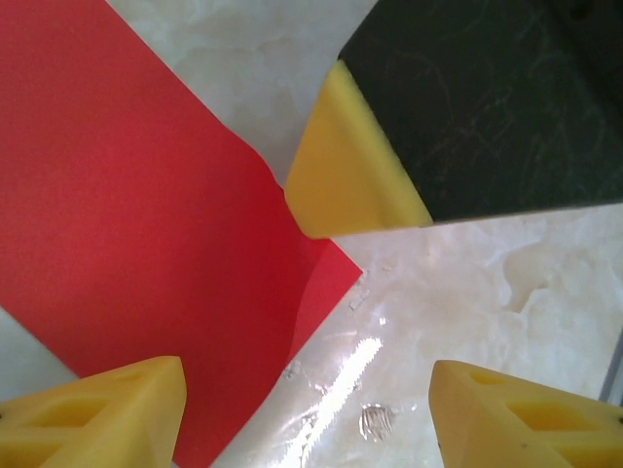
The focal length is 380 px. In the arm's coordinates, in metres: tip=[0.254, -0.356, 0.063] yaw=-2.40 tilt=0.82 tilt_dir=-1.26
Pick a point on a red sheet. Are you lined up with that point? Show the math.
Red sheet: at (126, 225)
Going straight down, the gripper lands at: (250, 366)
Error right in the image: about -0.047 m
Error up in the image: about 0.047 m
Image right, in the arm's axes = (cos(yaw), sin(yaw)) = (cos(-2.40), sin(-2.40)) = (-0.737, -0.675)
Image up, in the arm's axes = (-sin(yaw), cos(yaw)) = (0.675, -0.737)
Move = error right * image right + error up * image up = -0.047 * (-0.737, -0.675) + 0.047 * (0.675, -0.737) = (0.066, -0.003) m
Goal = tip + move = (0.254, -0.356) + (0.066, -0.003) = (0.320, -0.359) m
Length of the move = sqrt(0.066^2 + (-0.003)^2) = 0.066 m
Lined up (within 0.02 m)? 0.066 >= 0.02, so no
